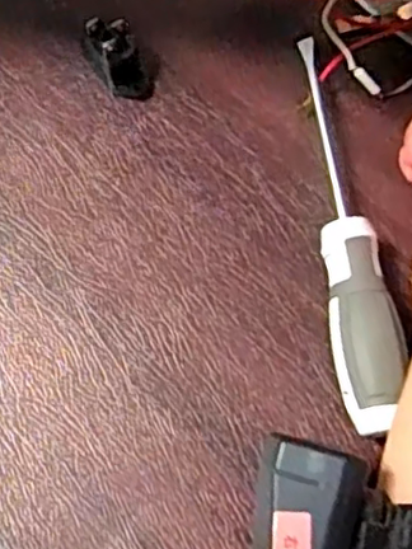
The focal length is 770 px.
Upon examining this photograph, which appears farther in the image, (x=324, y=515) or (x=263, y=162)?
(x=263, y=162)

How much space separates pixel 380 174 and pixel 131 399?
15.3 centimetres

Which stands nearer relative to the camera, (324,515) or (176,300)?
(324,515)

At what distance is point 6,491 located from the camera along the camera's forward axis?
0.304 metres

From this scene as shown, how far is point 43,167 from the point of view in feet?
1.176

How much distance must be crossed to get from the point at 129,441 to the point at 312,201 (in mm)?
134

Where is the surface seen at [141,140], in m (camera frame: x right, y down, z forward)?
(-0.030, -0.063, 0.363)

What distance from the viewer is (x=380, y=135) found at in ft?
1.200

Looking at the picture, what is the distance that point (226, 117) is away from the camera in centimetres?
36.9

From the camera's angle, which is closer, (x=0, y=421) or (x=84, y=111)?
(x=0, y=421)

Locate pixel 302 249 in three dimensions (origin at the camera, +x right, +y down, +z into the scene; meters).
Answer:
(0.042, -0.011, 0.342)

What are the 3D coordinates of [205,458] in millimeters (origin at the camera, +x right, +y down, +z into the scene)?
(0, 74, 310)

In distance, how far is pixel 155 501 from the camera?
30.3cm

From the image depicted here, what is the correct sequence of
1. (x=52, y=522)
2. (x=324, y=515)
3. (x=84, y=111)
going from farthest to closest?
1. (x=84, y=111)
2. (x=52, y=522)
3. (x=324, y=515)

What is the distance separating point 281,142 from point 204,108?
0.134 feet

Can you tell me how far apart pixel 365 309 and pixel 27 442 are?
0.481 feet

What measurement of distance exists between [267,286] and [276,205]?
0.130 ft

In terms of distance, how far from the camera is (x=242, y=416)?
0.316 metres

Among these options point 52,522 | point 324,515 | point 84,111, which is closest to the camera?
point 324,515

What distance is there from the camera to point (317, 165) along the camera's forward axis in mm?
358

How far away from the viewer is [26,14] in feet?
1.287

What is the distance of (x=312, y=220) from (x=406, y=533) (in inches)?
5.70

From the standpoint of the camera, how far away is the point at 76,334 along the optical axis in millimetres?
328
